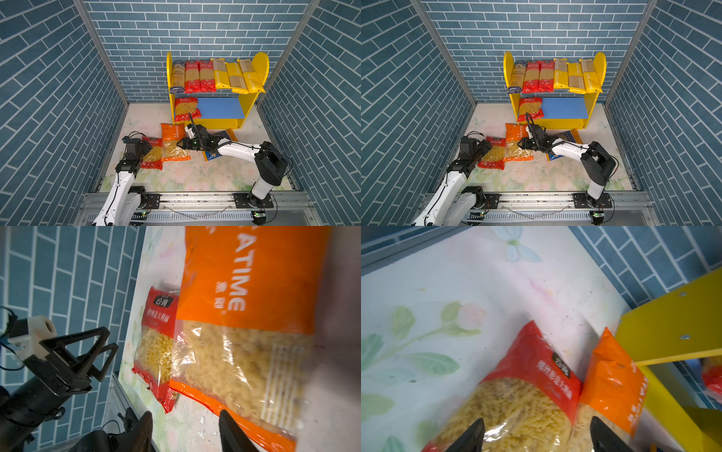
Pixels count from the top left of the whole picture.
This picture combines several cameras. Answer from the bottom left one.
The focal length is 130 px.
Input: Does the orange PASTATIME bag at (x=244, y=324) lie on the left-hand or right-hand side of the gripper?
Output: Right.
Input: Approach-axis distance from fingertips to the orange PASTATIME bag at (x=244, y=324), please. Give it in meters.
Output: 0.067 meters.
